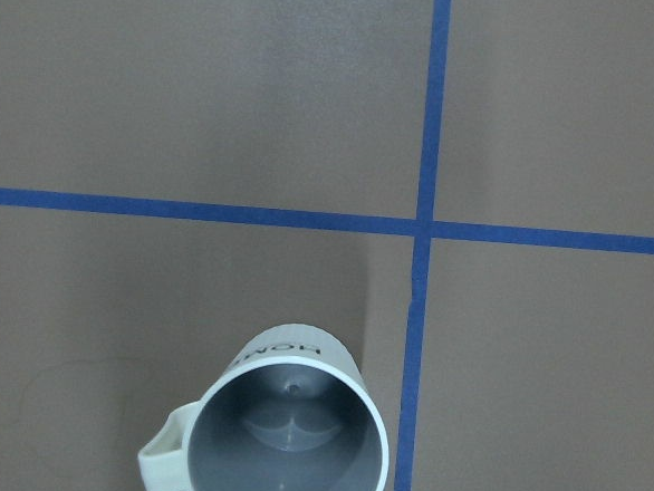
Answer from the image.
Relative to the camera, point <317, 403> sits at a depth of 302mm.
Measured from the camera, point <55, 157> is 301mm away.
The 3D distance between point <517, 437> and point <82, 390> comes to 260mm.
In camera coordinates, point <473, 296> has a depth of 307mm.
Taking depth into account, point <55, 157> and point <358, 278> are 192mm apart.
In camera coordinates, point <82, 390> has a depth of 304mm.
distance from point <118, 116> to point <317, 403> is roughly 204mm
